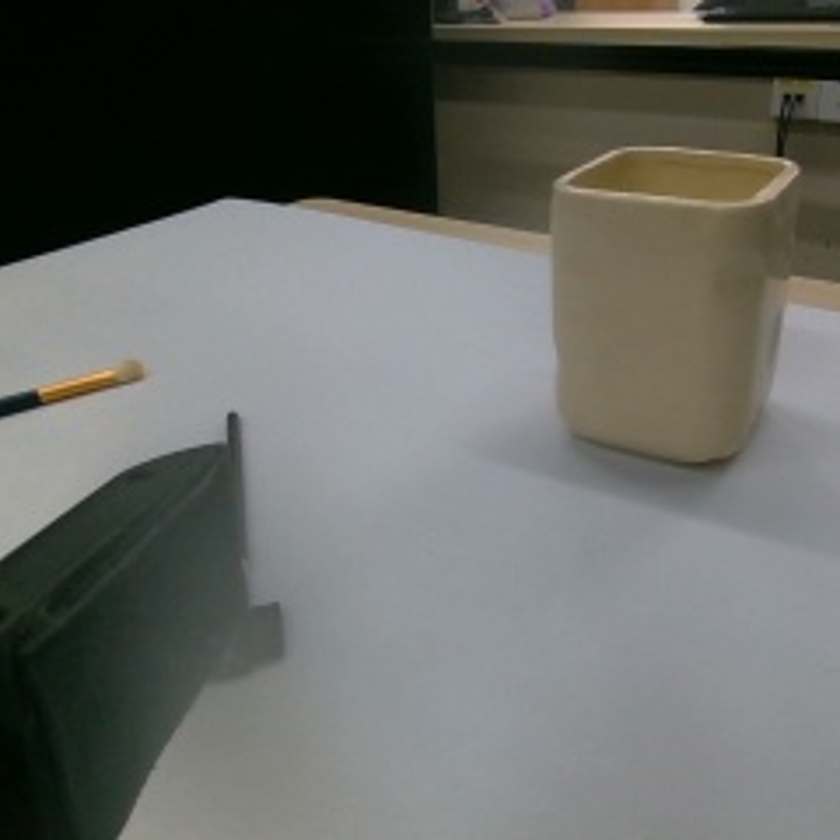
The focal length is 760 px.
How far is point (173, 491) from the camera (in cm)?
7.5
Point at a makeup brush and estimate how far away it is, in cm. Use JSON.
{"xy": [57, 393], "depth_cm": 38.0}
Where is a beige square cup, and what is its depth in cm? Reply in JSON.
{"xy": [670, 218], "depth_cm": 25.7}
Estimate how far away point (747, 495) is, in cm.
29.4
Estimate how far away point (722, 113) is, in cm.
146.1
